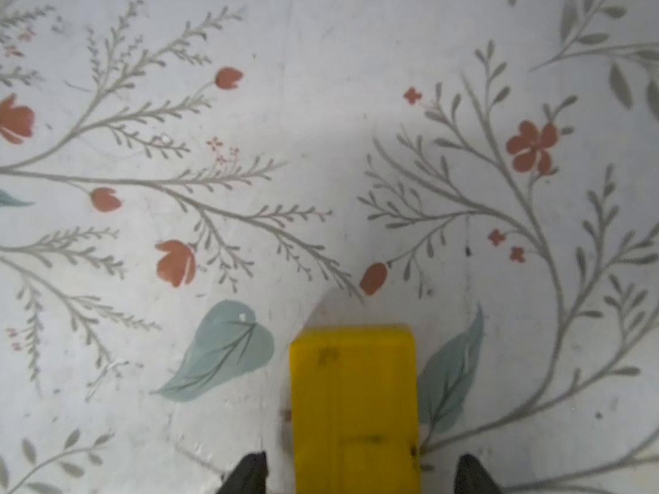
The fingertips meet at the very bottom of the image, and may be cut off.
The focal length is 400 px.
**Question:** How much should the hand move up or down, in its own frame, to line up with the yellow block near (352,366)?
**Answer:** Up: 0.025 m

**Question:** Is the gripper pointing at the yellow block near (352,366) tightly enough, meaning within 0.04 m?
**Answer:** Yes

